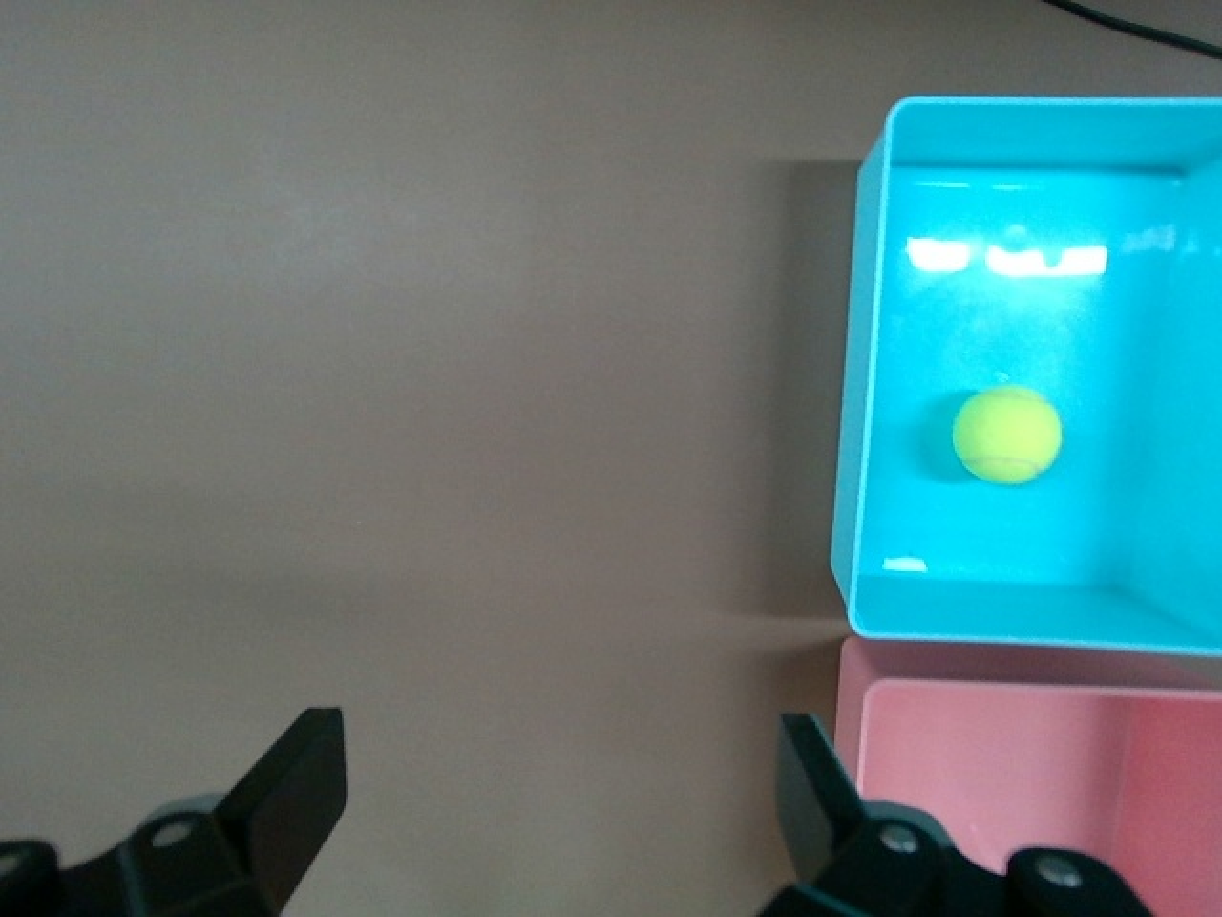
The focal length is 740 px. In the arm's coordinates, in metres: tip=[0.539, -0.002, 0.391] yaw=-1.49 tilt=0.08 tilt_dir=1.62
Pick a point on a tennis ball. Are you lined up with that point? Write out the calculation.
Tennis ball: pixel (1007, 430)
Where the gripper would land: (639, 481)
Offset right in the picture ≈ 0.243 m
Offset up in the picture ≈ 0.040 m
Picture right, in the arm's axes = (cos(yaw), sin(yaw)) = (cos(-1.49), sin(-1.49)) = (0.081, -0.997)
Picture up, in the arm's axes = (-sin(yaw), cos(yaw)) = (0.997, 0.081)
Move = offset right * picture right + offset up * picture up = 0.243 * (0.081, -0.997) + 0.040 * (0.997, 0.081) = (0.060, -0.239) m
Goal = tip + move = (0.539, -0.002) + (0.060, -0.239) = (0.599, -0.241) m
Distance to move = sqrt(0.060^2 + (-0.239)^2) = 0.246 m
Lined up (within 0.02 m)? 0.246 >= 0.02, so no
